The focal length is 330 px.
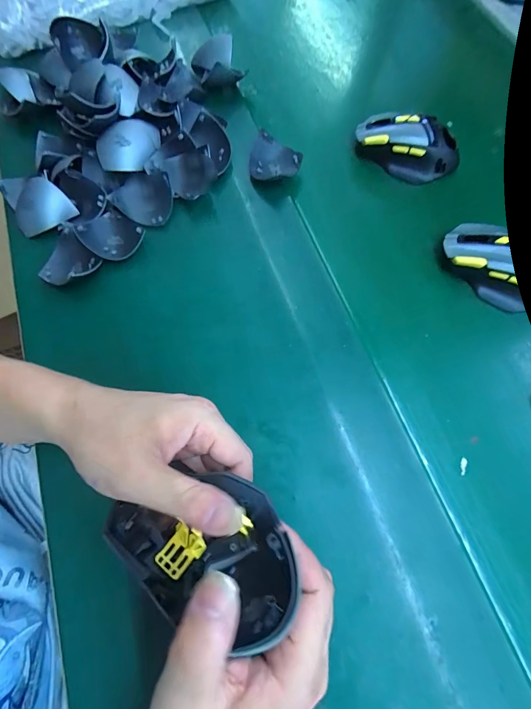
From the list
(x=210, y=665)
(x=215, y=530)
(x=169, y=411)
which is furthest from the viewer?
(x=169, y=411)

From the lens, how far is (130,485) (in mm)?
176

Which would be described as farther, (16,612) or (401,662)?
(16,612)

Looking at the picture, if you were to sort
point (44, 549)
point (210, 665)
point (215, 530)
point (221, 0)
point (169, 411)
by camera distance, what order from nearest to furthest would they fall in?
point (210, 665)
point (215, 530)
point (169, 411)
point (44, 549)
point (221, 0)

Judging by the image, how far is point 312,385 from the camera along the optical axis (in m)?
0.289

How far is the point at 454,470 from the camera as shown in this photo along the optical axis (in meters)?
0.275

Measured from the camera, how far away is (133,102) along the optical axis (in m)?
0.377

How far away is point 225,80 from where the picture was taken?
0.390m

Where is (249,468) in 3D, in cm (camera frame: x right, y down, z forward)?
(-1.1, 7.7, 22.0)

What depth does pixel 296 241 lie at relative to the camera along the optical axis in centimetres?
34.6

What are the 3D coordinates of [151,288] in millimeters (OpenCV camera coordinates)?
(-115, -66, 329)

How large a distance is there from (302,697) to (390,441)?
175mm

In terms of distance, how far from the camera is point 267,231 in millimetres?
344

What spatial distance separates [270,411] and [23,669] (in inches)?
10.26

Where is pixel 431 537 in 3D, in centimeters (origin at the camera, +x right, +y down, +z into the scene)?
(12.8, 14.1, 25.1)

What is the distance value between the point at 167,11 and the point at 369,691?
783 mm

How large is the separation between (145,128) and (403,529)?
47.4 cm

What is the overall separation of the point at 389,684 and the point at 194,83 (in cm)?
58.2

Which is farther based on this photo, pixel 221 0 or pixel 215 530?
pixel 221 0

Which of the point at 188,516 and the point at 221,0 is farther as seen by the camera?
the point at 221,0

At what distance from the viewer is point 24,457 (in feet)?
1.164

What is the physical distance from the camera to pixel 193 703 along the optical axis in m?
0.141

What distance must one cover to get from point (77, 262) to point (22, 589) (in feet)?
0.961
